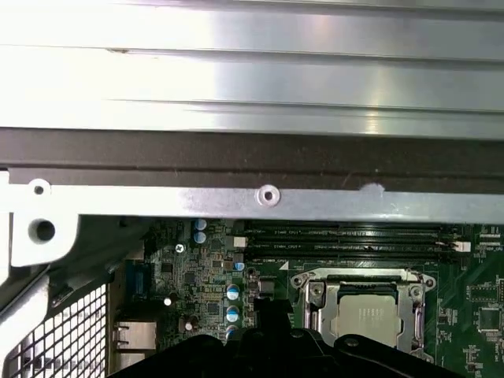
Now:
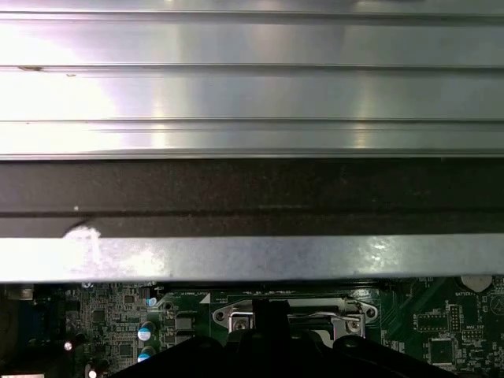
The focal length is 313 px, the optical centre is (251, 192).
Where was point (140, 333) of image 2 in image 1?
[229, 293]
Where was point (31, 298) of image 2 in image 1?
[141, 257]
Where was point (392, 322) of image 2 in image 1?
[447, 292]
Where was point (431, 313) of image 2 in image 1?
[483, 285]
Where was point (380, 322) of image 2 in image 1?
[437, 291]
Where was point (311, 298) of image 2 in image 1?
[378, 268]
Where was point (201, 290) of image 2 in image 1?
[281, 258]
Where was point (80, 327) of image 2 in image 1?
[173, 287]
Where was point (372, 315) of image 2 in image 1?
[431, 285]
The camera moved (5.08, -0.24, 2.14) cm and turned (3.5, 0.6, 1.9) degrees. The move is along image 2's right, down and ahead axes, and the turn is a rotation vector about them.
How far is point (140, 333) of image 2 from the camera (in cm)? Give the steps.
Same point in image 1: (229, 293)
Lens distortion: small
Without the rotation = (229, 293) rotated by (-3.5, -0.6, -1.9) degrees = (229, 315)
Parallax in x = 229 - 140 = 89 px
Pixels from centre = 229 - 251 = -22 px
Depth = (focal length * move right - pixels from centre * move ahead) / parallax = (313 * 5.08 - (-22) * 2.14) / 89 = (1590.04 - (-47.08)) / 89 = 1637.12 / 89 = 18.4 cm
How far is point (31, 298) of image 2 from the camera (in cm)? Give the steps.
Same point in image 1: (141, 257)
Lens distortion: small
Without the rotation = (141, 257) rotated by (-3.5, -0.6, -1.9) degrees = (138, 281)
Parallax in x = 138 - 31 = 107 px
Pixels from centre = 138 - 251 = -113 px
Depth = (focal length * move right - pixels from centre * move ahead) / parallax = (313 * 5.08 - (-113) * 2.14) / 107 = (1590.04 - (-241.82)) / 107 = 1831.86 / 107 = 17.1 cm
